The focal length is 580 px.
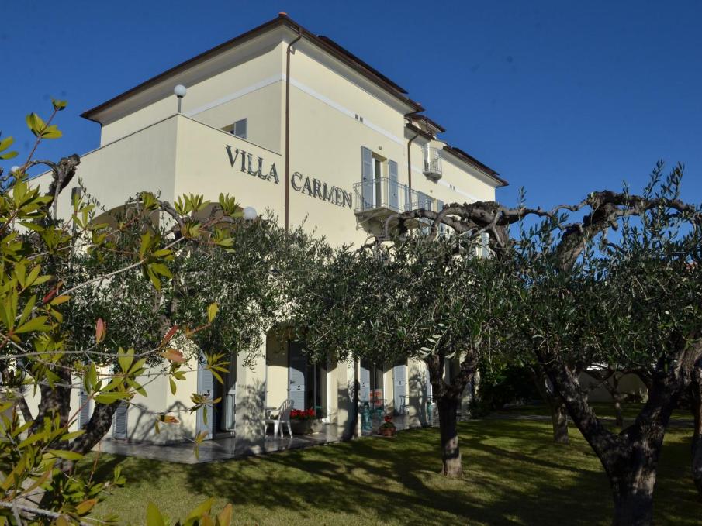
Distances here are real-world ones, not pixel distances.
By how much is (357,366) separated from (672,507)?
841 cm

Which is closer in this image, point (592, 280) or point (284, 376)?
point (592, 280)

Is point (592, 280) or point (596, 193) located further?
point (596, 193)

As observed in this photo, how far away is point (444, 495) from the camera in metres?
9.46

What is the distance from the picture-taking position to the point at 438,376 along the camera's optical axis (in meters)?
10.8

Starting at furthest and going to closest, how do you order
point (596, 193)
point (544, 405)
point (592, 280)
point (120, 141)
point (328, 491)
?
point (544, 405)
point (120, 141)
point (328, 491)
point (596, 193)
point (592, 280)

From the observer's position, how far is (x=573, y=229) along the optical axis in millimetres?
6669

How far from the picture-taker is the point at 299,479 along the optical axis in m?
10.5

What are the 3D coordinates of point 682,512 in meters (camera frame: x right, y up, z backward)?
(4.77, -3.59, -8.33)

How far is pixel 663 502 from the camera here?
8.91 meters

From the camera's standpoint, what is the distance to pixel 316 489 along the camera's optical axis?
32.1 ft

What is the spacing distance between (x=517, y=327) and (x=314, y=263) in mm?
5338

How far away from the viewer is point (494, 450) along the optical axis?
547 inches

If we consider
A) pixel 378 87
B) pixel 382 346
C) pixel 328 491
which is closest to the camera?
pixel 382 346

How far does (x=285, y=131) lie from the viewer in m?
14.7

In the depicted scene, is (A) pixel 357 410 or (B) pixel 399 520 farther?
(A) pixel 357 410

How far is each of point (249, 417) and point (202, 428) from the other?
146 cm

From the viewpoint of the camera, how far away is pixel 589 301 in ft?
17.6

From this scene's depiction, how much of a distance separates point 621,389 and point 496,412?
9.01m

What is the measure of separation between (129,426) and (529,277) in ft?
37.8

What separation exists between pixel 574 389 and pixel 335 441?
30.9ft

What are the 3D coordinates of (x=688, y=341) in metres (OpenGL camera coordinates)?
(2.79, -0.65, -4.80)

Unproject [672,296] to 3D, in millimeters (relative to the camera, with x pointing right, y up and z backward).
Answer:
(2833, -294, -5106)
